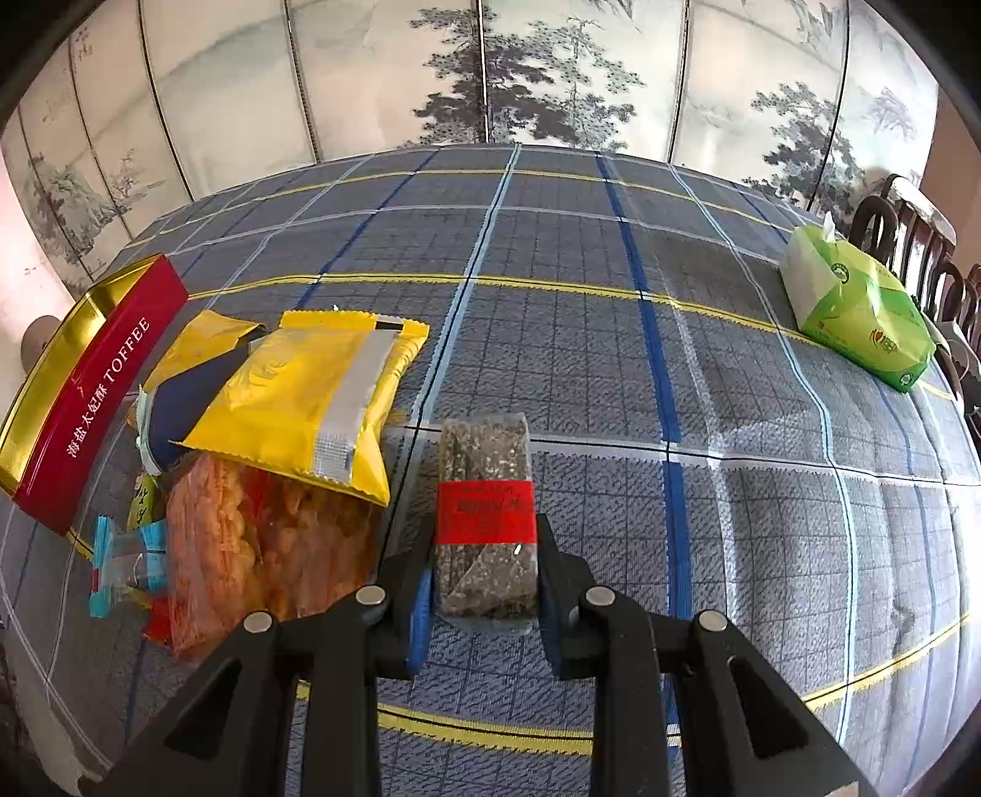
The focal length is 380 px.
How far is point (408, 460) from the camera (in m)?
0.146
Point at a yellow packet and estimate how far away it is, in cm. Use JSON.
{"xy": [305, 411], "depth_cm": 10.7}
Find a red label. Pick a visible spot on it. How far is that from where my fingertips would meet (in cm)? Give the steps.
Where the fingertips would meet: at (486, 528), depth: about 12.9 cm
Red label: at (478, 513), depth: about 9.9 cm
Forward = object depth - fingertip depth = 9.9 - 12.9 = -3.0 cm
Right of the fingertips: about -0.2 cm
Down from the fingertips: about -1.3 cm
Distance = sqrt(forward^2 + right^2 + down^2) = sqrt((-3.0)^2 + (-0.2)^2 + (-1.3)^2) = 3.3 cm
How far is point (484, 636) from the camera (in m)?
0.107
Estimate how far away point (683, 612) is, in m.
0.105
